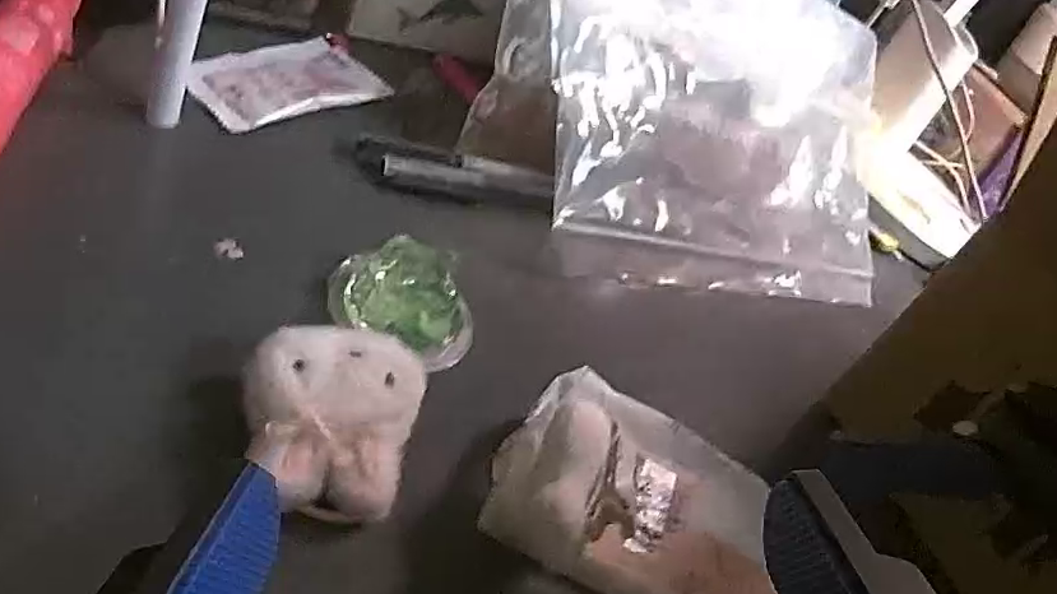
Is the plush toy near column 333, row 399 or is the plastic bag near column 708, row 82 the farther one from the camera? The plastic bag, it's more distant.
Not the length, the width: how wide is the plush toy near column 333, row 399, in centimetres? Something like 4.1 cm.
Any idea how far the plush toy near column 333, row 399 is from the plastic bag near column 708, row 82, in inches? Looks like 9.1 in.
